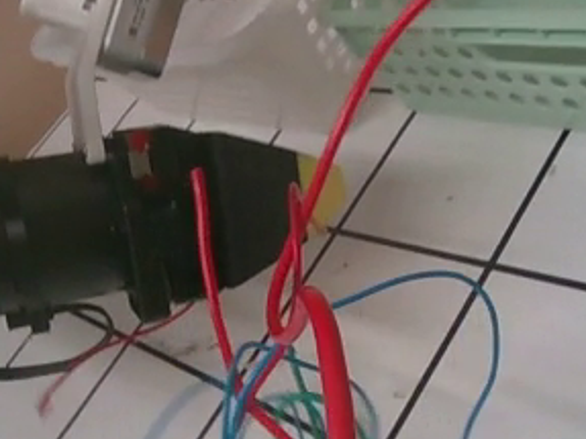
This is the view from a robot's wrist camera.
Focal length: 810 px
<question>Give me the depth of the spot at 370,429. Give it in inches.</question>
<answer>Roughly 13.2 in.</answer>
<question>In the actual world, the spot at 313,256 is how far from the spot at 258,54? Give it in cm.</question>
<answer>10.7 cm or so.</answer>
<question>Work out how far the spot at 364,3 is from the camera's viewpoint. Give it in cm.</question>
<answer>That's 42.6 cm.</answer>
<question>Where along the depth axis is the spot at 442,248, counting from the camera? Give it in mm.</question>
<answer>The spot at 442,248 sits about 378 mm away.</answer>
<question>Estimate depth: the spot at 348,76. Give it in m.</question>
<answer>Depth: 0.457 m.</answer>
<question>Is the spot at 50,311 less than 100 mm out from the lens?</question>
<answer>Nope.</answer>
